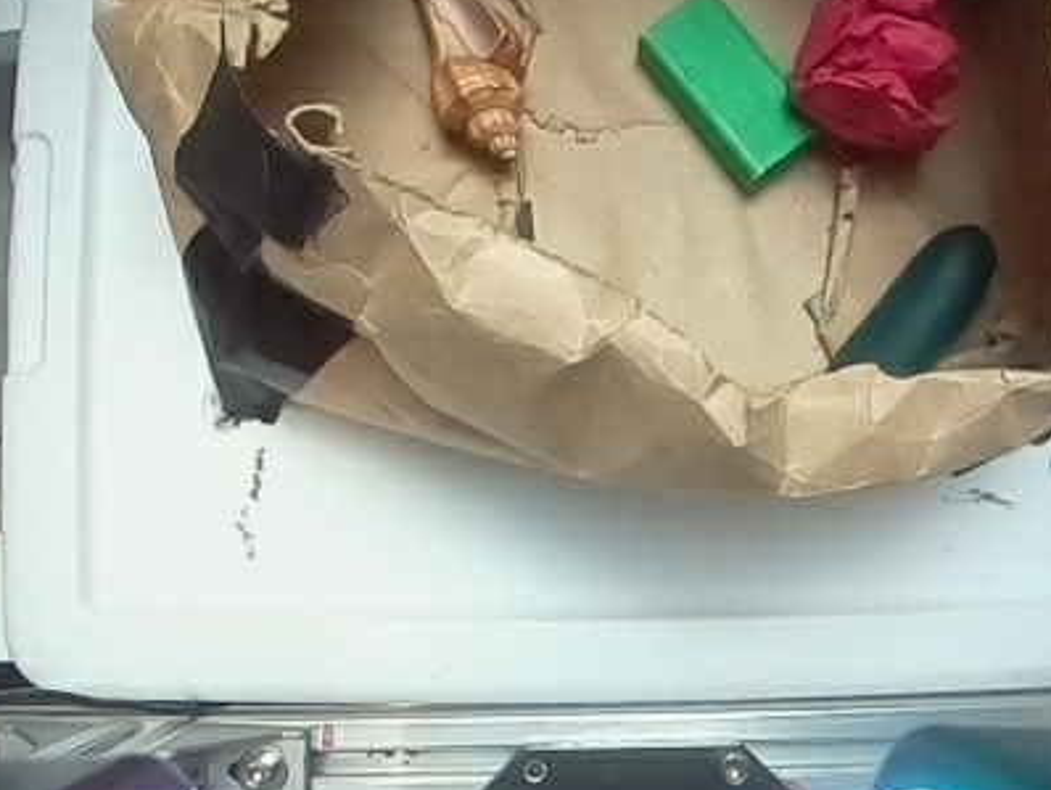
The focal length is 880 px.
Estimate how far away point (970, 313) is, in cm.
27.1
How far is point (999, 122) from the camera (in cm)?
27.1
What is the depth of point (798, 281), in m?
0.284
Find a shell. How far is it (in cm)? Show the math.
Pixel: (474, 67)
Opposite edges: (428, 56), (519, 39)
Span in the image = √((519 − 428)² + (56 − 39)²) = 93 px
Physical span ≈ 3.0 cm
Distance from the camera = focal length × physical span ÷ span in the image = 880 × 3.0 ÷ 93 = 28.4 cm
